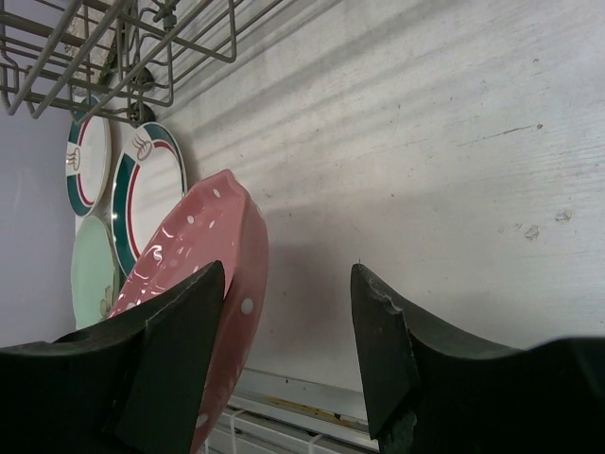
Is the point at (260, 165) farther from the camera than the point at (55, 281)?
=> No.
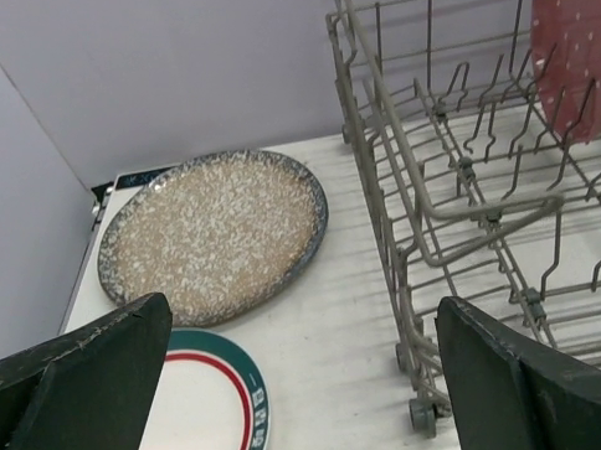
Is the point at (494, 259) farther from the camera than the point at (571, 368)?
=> Yes.
